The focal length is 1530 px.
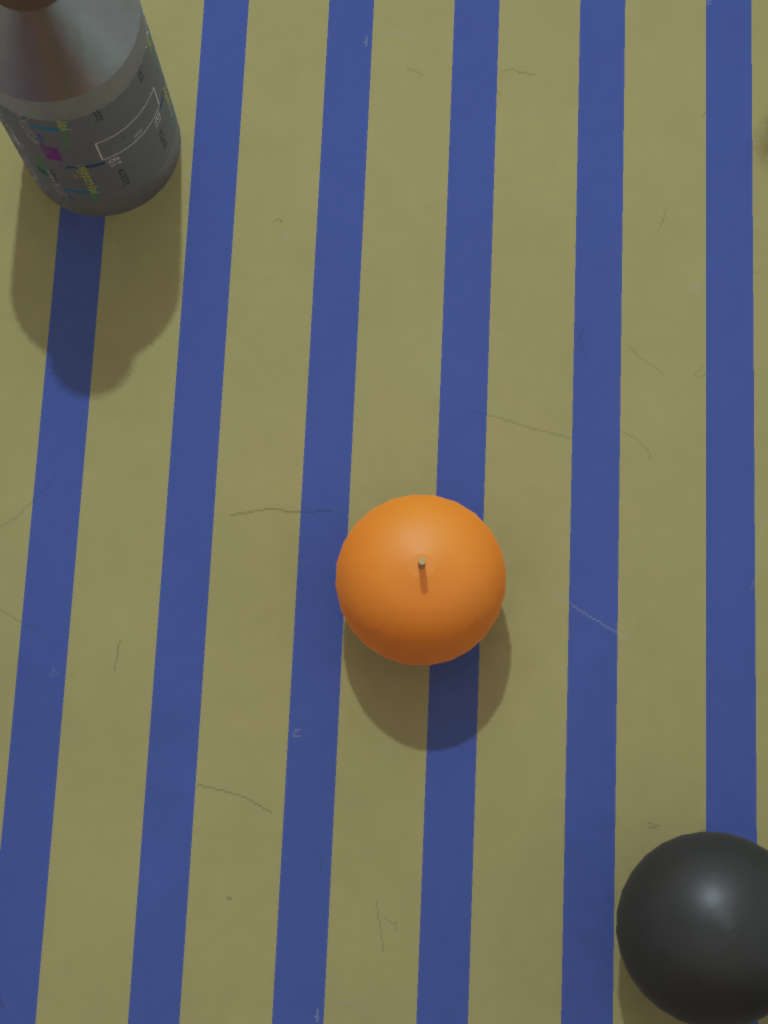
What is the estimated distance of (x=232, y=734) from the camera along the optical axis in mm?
569

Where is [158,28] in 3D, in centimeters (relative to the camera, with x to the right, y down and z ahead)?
(-9.2, -19.8, 62.9)

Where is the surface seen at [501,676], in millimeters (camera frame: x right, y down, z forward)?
(44, 61, 572)

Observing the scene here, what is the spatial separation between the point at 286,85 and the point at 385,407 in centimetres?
14.2

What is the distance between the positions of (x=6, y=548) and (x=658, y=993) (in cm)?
28.6

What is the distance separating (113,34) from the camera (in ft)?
1.684

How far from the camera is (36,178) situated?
598 mm

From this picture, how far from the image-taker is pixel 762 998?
49.4 centimetres

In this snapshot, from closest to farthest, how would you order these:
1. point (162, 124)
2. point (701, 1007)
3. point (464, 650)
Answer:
point (701, 1007) < point (464, 650) < point (162, 124)

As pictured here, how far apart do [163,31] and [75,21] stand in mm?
132

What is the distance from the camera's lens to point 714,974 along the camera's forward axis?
0.490m

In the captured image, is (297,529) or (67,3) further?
(297,529)

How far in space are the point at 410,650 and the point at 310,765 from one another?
0.220ft

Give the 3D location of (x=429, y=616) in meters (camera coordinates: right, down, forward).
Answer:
(0.016, 0.036, 0.524)

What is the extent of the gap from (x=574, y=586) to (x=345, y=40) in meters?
0.242

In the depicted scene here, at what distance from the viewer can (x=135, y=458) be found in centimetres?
59.1

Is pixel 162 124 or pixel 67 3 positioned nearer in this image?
pixel 67 3

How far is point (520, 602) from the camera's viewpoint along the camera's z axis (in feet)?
1.895

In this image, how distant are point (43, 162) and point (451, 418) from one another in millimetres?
180

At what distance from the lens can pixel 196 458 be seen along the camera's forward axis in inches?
23.25

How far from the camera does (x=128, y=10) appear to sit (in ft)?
1.700

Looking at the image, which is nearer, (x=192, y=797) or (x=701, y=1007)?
(x=701, y=1007)

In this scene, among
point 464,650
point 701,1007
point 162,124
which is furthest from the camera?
point 162,124
